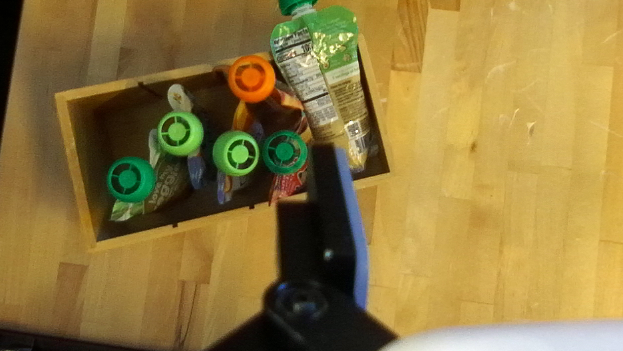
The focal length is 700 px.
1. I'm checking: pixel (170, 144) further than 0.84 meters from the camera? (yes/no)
No.
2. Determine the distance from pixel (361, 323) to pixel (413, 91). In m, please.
About 0.558 meters.
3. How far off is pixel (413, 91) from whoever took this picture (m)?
About 0.646 meters.
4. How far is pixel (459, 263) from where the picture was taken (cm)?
About 64.1 centimeters.
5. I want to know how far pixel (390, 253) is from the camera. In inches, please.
About 25.2 inches.
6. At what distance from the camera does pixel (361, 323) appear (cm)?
About 10.4 centimeters.
